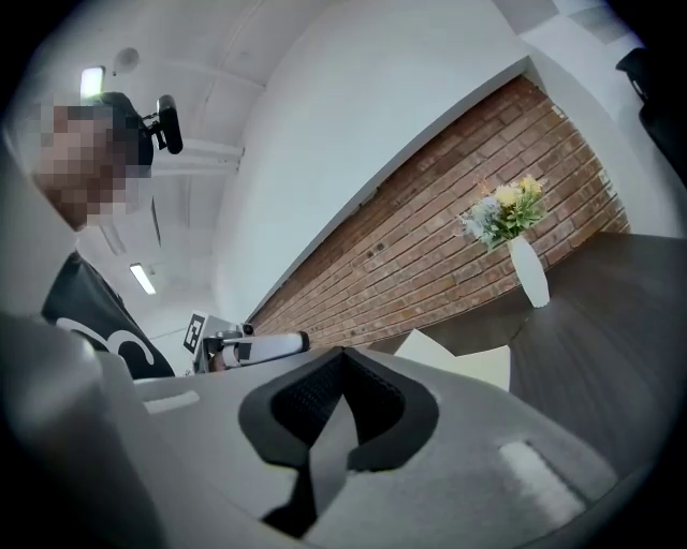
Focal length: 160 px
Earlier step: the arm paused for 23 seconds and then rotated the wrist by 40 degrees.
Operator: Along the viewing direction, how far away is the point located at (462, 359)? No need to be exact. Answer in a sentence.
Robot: In camera coordinates, the point located at (462, 359) has a depth of 0.3 m.
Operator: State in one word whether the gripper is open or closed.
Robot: Closed
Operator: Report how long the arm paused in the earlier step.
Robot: The arm paused for 23 seconds.
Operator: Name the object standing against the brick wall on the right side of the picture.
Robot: A white vase of flowers
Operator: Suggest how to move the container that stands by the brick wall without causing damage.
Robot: Grip its body gently, keep it upright
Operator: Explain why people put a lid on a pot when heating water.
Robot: A lid traps heat and steam, so the water boils faster.
